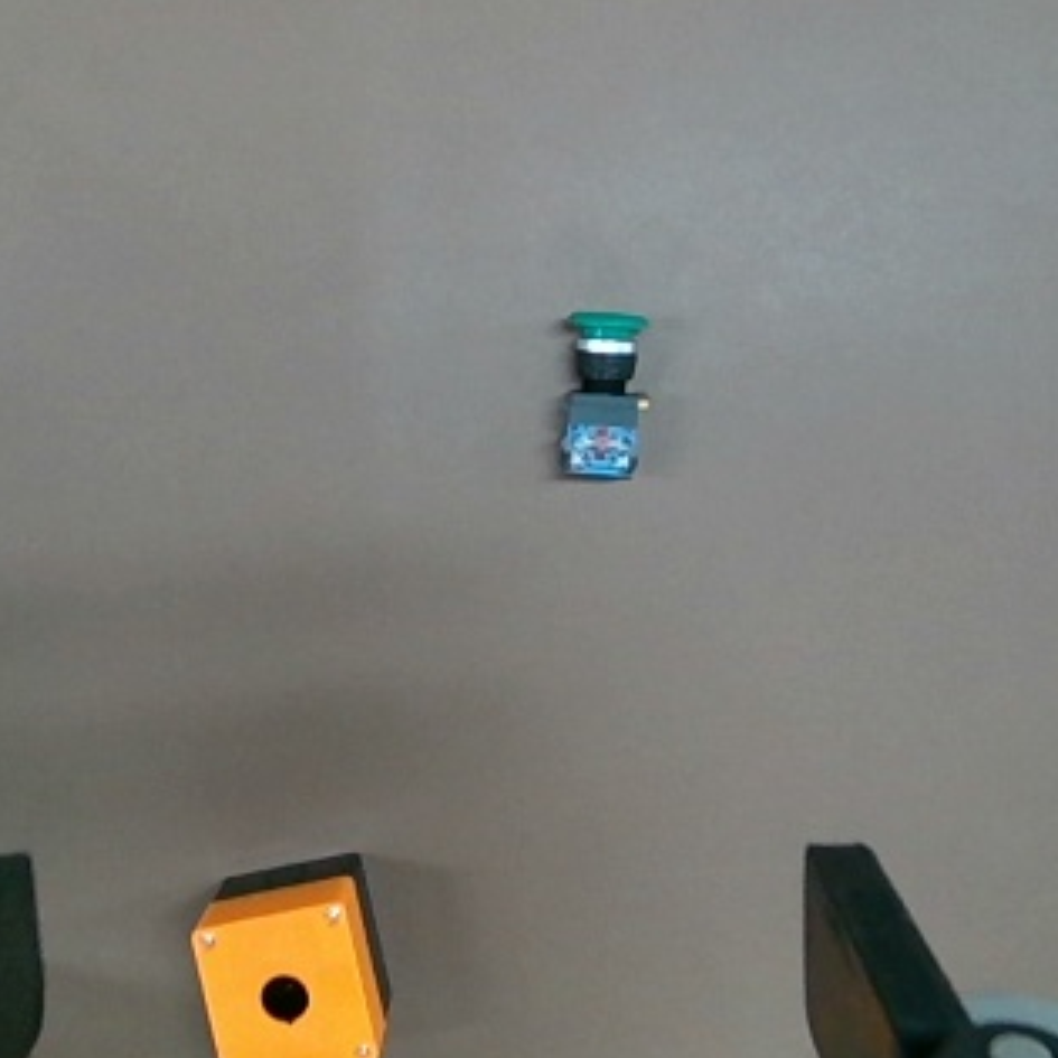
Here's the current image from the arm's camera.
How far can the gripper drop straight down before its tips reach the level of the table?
Around 48.1 centimetres
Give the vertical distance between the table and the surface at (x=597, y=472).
Around 2.2 centimetres
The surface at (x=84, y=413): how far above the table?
Around 0.0 centimetres
